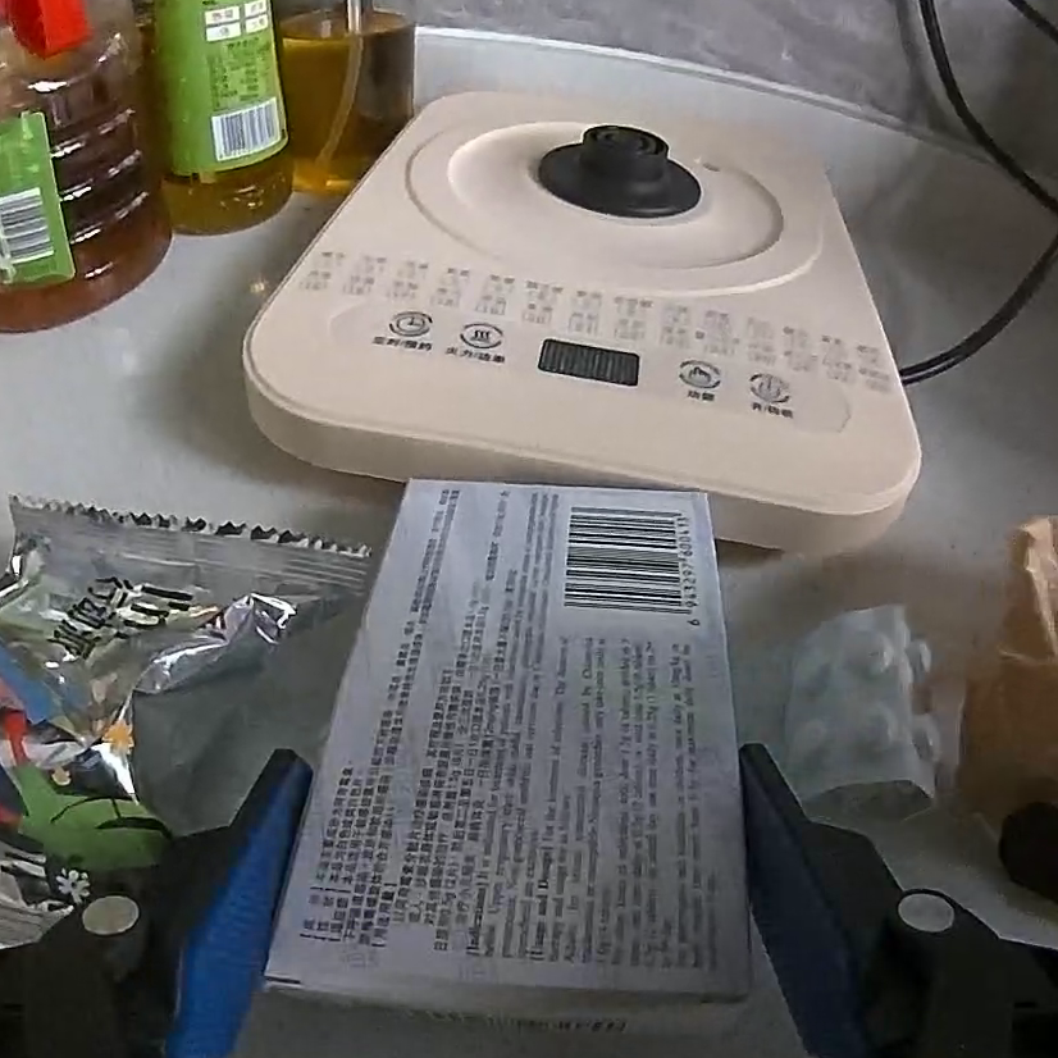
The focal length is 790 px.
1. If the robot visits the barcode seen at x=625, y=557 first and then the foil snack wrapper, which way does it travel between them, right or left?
left
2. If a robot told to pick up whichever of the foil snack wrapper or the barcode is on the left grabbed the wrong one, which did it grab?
the barcode
